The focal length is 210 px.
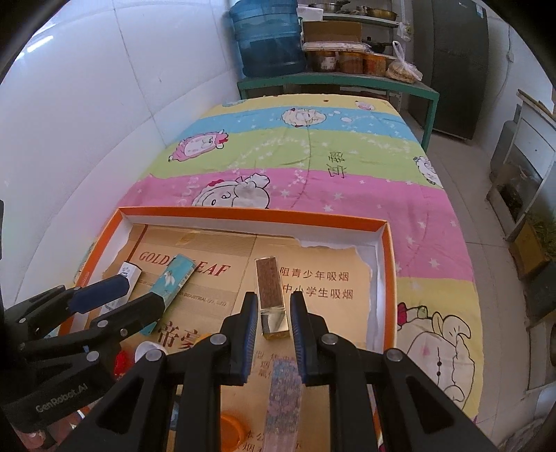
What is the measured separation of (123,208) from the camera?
8.61 inches

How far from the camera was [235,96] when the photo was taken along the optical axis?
686mm

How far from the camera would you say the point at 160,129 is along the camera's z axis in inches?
14.82

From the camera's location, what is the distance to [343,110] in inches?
14.71

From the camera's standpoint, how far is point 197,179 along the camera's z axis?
0.914 feet

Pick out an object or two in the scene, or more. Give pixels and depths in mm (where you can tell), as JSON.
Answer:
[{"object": "green shelf", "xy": [333, 79], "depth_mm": 602}, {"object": "gold box", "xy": [271, 296], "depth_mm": 144}, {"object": "orange cap", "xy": [229, 431]}]

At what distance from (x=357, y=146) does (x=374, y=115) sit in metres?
0.17

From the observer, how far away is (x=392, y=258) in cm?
13.2

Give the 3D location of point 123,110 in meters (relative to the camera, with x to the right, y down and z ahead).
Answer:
(-0.286, -0.249, 0.267)

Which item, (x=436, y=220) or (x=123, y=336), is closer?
(x=123, y=336)

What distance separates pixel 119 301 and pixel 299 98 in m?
0.55

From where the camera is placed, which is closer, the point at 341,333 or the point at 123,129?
the point at 341,333

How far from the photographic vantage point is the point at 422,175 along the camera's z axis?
22.8cm

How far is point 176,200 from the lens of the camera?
25.8 cm

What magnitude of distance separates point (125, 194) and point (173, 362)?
361 mm

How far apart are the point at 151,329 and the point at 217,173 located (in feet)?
0.71

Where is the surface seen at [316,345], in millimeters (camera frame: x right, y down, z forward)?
(17, 42, 79)

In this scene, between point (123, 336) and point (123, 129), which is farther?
point (123, 129)
